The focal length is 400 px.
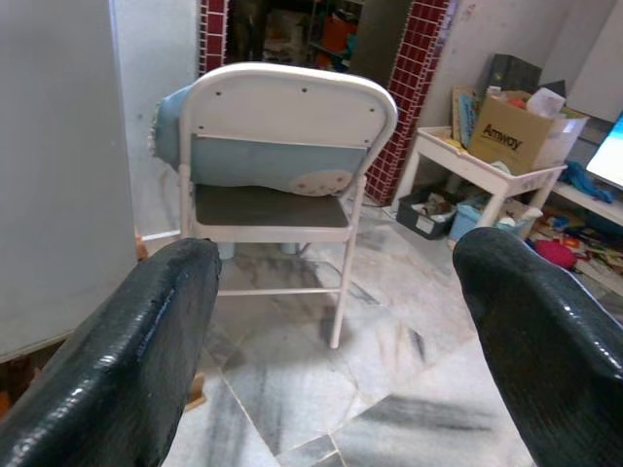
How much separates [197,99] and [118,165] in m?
0.18

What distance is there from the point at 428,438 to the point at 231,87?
2.992ft

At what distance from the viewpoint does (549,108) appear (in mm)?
1612

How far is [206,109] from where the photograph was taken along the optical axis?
0.72 metres

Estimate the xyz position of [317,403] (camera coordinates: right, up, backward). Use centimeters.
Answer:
(1.4, -43.7, -98.3)

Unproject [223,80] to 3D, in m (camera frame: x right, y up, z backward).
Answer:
(-0.152, 0.254, -0.671)

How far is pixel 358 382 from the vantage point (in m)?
1.05

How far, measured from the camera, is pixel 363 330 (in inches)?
47.81

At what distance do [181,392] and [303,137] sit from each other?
778mm

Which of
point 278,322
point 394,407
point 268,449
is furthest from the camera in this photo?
point 278,322

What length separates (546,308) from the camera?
0.07 m

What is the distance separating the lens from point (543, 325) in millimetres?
67

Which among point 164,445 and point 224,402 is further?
point 224,402

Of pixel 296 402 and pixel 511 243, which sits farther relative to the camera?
pixel 296 402

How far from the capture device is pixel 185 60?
104.0cm

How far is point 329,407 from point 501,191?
100.8 centimetres

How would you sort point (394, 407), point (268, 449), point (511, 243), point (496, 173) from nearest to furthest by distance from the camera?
point (511, 243) < point (268, 449) < point (394, 407) < point (496, 173)

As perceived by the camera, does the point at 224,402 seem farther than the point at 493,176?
No

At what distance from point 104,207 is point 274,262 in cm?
78.3

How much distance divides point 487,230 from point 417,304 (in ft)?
4.37

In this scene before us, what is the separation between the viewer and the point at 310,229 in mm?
928

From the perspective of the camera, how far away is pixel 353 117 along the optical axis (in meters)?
0.79

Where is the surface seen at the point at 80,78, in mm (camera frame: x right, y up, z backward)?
(-338, 219, -569)
